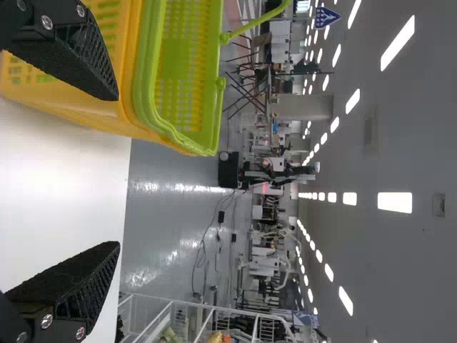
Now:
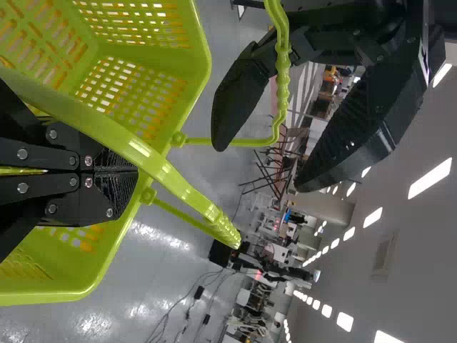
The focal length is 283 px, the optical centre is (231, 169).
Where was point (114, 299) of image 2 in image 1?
[159, 238]
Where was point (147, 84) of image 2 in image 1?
[182, 5]
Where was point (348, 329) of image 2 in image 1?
[354, 203]
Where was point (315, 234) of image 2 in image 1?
[304, 137]
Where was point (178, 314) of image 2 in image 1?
[211, 239]
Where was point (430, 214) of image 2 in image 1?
[404, 77]
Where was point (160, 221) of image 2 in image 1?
[170, 163]
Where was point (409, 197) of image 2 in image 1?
[382, 69]
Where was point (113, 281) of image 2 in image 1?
[152, 223]
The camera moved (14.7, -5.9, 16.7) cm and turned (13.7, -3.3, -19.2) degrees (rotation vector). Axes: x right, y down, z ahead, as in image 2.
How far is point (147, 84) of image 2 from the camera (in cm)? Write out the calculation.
Match in image 1: (182, 5)
Lens distortion: small
With the camera's turn undone = (182, 5) rotated by (-13.7, 3.3, 19.2) degrees = (243, 82)
Shift in x = 243 - 147 = 96 px
Pixels from centre = 243 - 231 = 12 px
Depth = (focal length * move right - pixels from centre * move ahead) / shift = (283 * 14.7 - 12 * 16.7) / 96 = (4160.1 - 200.4) / 96 = 3959.7 / 96 = 41.2 cm
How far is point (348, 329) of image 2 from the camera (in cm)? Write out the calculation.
Match in image 1: (354, 203)
Lens distortion: small
With the camera's turn undone = (354, 203) rotated by (-13.7, 3.3, 19.2) degrees = (352, 323)
Shift in y = 323 - 329 = -6 px, too small to triangulate
Estimated depth ~ 526.1 cm
